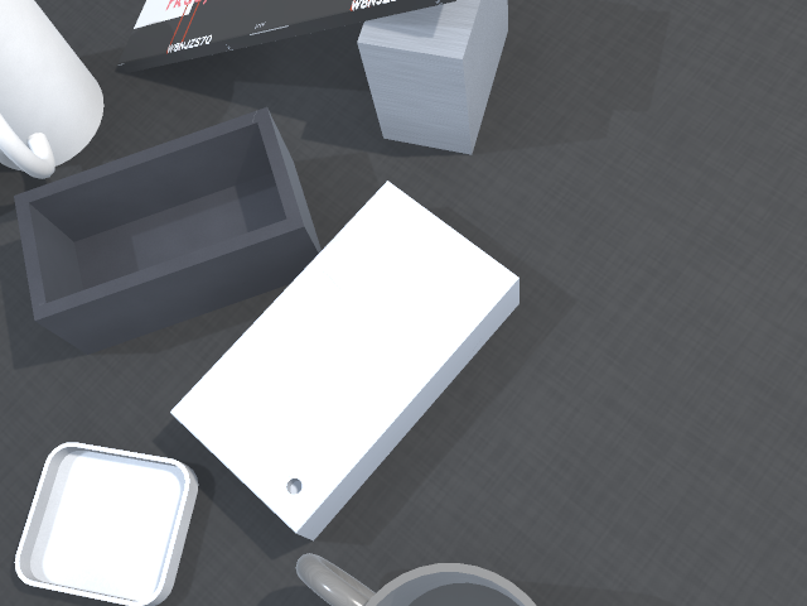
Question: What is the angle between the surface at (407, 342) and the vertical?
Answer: 90°

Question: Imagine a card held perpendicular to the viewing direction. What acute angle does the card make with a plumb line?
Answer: 68°

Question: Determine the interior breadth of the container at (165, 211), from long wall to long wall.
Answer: 5.5 cm

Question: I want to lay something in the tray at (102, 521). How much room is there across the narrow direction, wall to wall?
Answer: 6.1 cm

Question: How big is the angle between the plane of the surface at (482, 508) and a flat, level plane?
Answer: 0°

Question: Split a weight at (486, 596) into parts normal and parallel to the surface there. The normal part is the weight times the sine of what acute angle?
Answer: 89°

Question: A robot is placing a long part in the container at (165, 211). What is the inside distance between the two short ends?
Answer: 11.6 cm

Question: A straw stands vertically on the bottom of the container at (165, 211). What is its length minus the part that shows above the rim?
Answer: 4.5 cm

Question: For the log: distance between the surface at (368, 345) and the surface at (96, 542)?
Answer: 15.8 cm

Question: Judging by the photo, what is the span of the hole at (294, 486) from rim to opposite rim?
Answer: 0.7 cm

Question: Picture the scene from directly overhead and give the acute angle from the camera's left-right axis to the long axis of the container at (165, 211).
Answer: 18°

